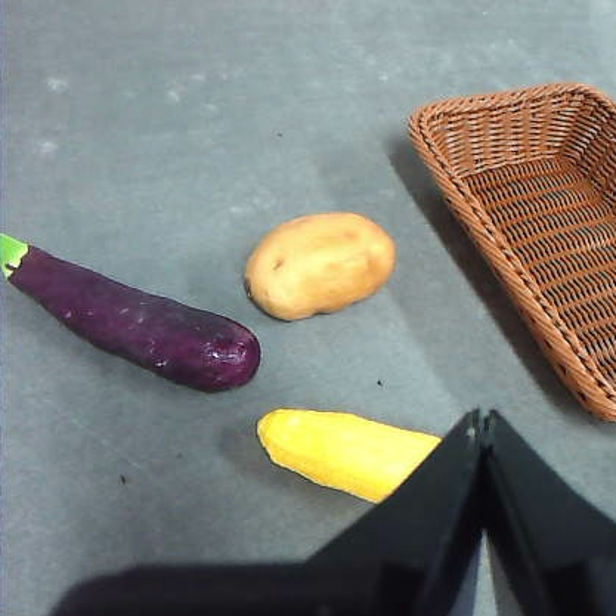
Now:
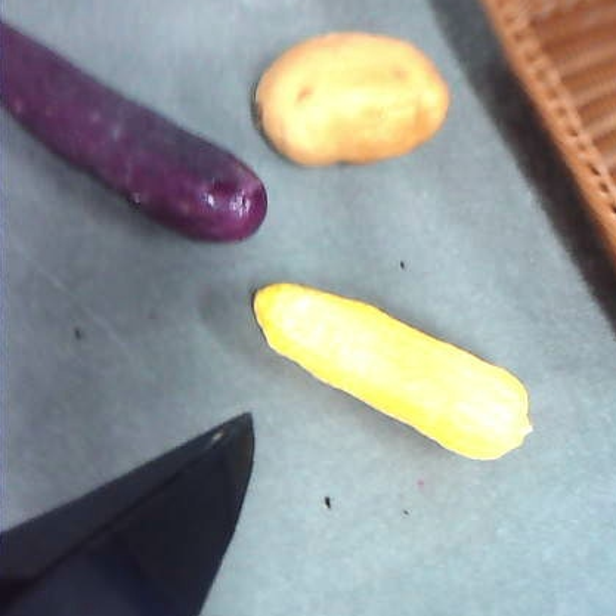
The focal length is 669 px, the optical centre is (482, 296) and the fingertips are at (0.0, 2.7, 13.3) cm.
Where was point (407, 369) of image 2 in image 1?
[383, 455]
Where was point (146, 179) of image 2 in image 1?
[165, 349]
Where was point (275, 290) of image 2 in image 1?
[272, 415]
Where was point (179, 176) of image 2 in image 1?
[189, 341]
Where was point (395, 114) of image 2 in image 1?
[351, 265]
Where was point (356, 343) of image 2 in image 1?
[340, 442]
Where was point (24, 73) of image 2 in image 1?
[70, 290]
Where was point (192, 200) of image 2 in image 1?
[201, 357]
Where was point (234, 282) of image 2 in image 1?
[242, 420]
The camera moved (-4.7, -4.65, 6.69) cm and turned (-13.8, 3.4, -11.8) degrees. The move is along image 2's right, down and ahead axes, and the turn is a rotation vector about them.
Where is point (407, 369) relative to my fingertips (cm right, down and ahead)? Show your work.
Same point in image 1: (383, 455)
Lens distortion: small
Without the rotation = (383, 455) rotated by (13.8, -3.4, 11.8) degrees = (331, 266)
Disparity in y = 266 - 369 = -103 px
Pixels from centre = 266 - 296 = -30 px
Depth = (focal length × move down - pixels from centre × move ahead) / disparity = (669 × (-4.65) - (-30) × 6.69) / (-103) = (-3110.85 - (-200.7)) / (-103) = -2910.15 / (-103) = 28.3 cm
Right of the camera = (x - centre x) × depth / focal length = (407 - 482) × 28.3 / 669 = -3.2 cm
Down from the camera = (y - centre y) × depth / focal length = (369 - 296) × 28.3 / 669 = 3.1 cm
From the fingertips = (right, down, depth) - fingertips = (-3.2, 3.1, 28.3) - (0.0, 2.7, 13.3) = (-3.2, 0.4, 15.0) cm
Between the fingers? no
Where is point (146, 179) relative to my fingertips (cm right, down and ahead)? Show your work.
Same point in image 1: (165, 349)
Lens distortion: small
Without the rotation = (165, 349) rotated by (13.8, -3.4, 11.8) degrees = (120, 113)
Disparity in y = 113 - 179 = -66 px
Pixels from centre = 113 - 296 = -183 px
Depth = (focal length × move down - pixels from centre × move ahead) / disparity = (669 × (-4.65) - (-183) × 6.69) / (-66) = (-3110.85 - (-1224.27)) / (-66) = -1886.58 / (-66) = 28.6 cm
Right of the camera ≈ -14.2 cm
Down from the camera ≈ -5.0 cm
From the fingertips = (right, down, depth) - fingertips = (-14.2, -5.0, 28.6) - (0.0, 2.7, 13.3) = (-14.2, -7.7, 15.3) cm
Between the fingers? no
